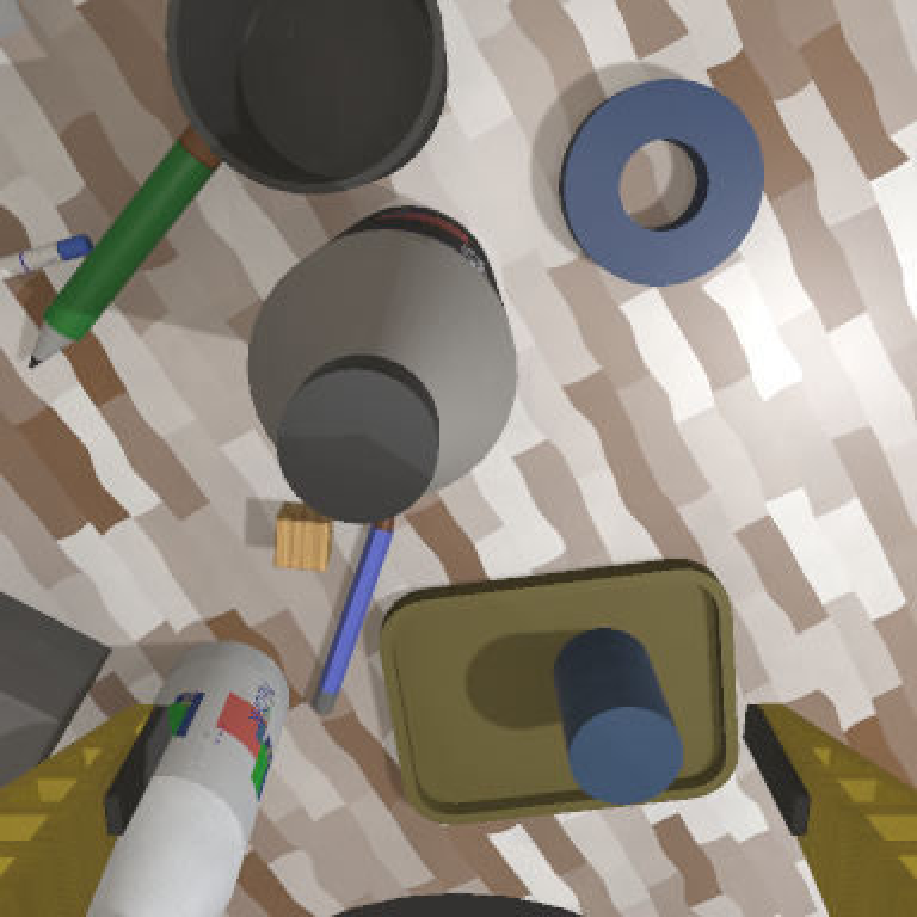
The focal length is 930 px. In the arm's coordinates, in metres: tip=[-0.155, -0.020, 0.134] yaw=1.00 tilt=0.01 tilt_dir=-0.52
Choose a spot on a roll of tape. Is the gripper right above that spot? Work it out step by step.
Roll of tape: pixel (710, 206)
Going straight down, the gripper lands at: (456, 395)
Offset right in the picture ≈ 0.091 m
Offset up in the picture ≈ 0.075 m
Picture right, in the arm's axes = (cos(yaw), sin(yaw)) = (cos(1.00), sin(1.00)) = (0.540, 0.841)
Picture up, in the arm's axes = (-sin(yaw), cos(yaw)) = (-0.841, 0.540)
Move = offset right * picture right + offset up * picture up = 0.091 * (0.540, 0.841) + 0.075 * (-0.841, 0.540) = (-0.014, 0.117) m
Target = tip + move = (-0.155, -0.020) + (-0.014, 0.117) = (-0.169, 0.097) m
Distance to move = sqrt((-0.014)^2 + 0.117^2) = 0.118 m
Lined up (within 0.02 m)? 0.118 >= 0.02, so no
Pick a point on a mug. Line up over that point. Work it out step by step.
Mug: pixel (309, 87)
Going straight down, the gripper lands at: (456, 395)
Offset right in the picture ≈ -0.053 m
Offset up in the picture ≈ 0.117 m
Picture right, in the arm's axes = (cos(yaw), sin(yaw)) = (cos(1.00), sin(1.00)) = (0.540, 0.841)
Picture up, in the arm's axes = (-sin(yaw), cos(yaw)) = (-0.841, 0.540)
Move = offset right * picture right + offset up * picture up = -0.053 * (0.540, 0.841) + 0.117 * (-0.841, 0.540) = (-0.127, 0.019) m
Target = tip + move = (-0.155, -0.020) + (-0.127, 0.019) = (-0.282, -0.001) m
Distance to move = sqrt((-0.127)^2 + 0.019^2) = 0.128 m
Lined up to begin with (within 0.02 m)? 0.128 >= 0.02, so no
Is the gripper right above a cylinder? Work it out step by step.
Cylinder: pixel (614, 717)
Going straight down, the gripper lands at: (456, 395)
Offset right in the picture ≈ 0.059 m
Offset up in the picture ≈ -0.108 m
Picture right, in the arm's axes = (cos(yaw), sin(yaw)) = (cos(1.00), sin(1.00)) = (0.540, 0.841)
Picture up, in the arm's axes = (-sin(yaw), cos(yaw)) = (-0.841, 0.540)
Move = offset right * picture right + offset up * picture up = 0.059 * (0.540, 0.841) + (-0.108) * (-0.841, 0.540) = (0.123, -0.009) m
Target = tip + move = (-0.155, -0.020) + (0.123, -0.009) = (-0.032, -0.029) m
Distance to move = sqrt(0.123^2 + (-0.009)^2) = 0.123 m
Lined up (within 0.02 m)? 0.123 >= 0.02, so no
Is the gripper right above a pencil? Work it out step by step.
Pencil: pixel (352, 614)
Going straight down, the gripper lands at: (456, 395)
Offset right in the picture ≈ -0.046 m
Offset up in the picture ≈ -0.094 m
Picture right, in the arm's axes = (cos(yaw), sin(yaw)) = (cos(1.00), sin(1.00)) = (0.540, 0.841)
Picture up, in the arm's axes = (-sin(yaw), cos(yaw)) = (-0.841, 0.540)
Move = offset right * picture right + offset up * picture up = -0.046 * (0.540, 0.841) + (-0.094) * (-0.841, 0.540) = (0.054, -0.089) m
Target = tip + move = (-0.155, -0.020) + (0.054, -0.089) = (-0.101, -0.109) m
Distance to move = sqrt(0.054^2 + (-0.089)^2) = 0.104 m
Lined up (within 0.02 m)? 0.104 >= 0.02, so no
